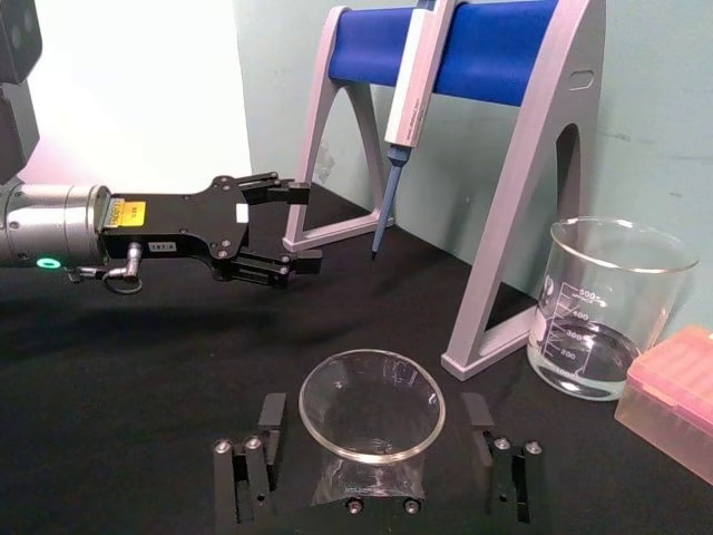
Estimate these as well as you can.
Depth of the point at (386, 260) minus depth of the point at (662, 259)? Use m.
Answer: About 0.222 metres further away.
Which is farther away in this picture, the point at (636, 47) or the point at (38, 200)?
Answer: The farther one is the point at (636, 47).
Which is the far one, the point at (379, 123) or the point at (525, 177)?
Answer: The point at (379, 123) lies farther out.
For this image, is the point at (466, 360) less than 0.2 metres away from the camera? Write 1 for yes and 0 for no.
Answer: 0
